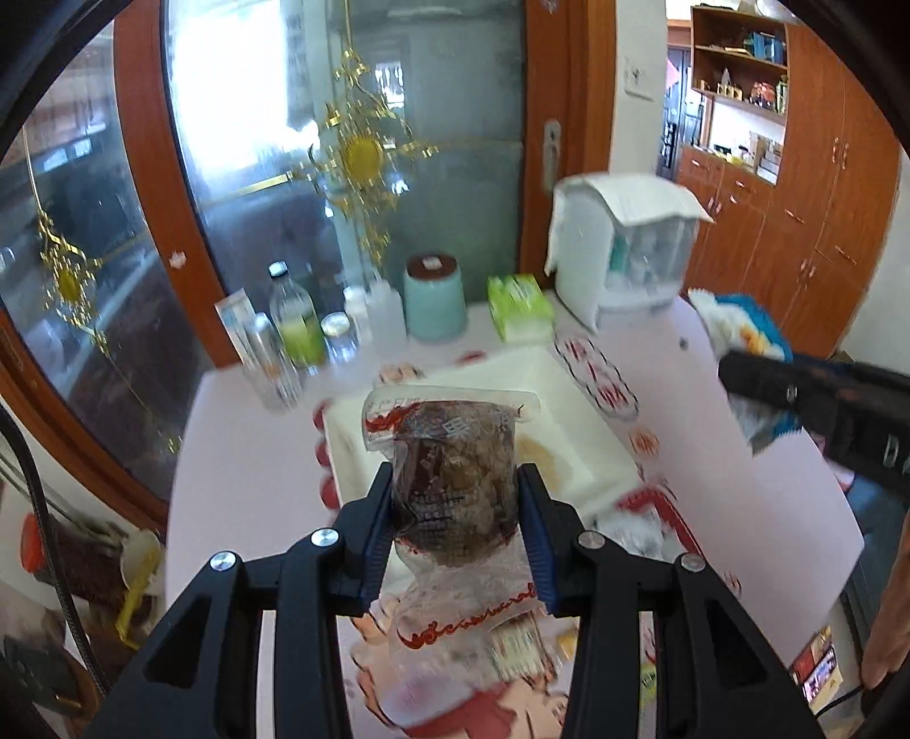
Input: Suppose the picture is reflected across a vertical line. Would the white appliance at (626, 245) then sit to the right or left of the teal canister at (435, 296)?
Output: left
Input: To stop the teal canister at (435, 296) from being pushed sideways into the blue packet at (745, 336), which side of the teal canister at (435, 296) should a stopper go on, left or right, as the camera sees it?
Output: right
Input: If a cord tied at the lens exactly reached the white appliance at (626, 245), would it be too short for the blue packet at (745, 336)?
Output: no
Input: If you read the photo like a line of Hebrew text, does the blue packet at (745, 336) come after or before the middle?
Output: before
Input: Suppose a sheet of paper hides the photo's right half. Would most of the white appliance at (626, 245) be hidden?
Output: yes
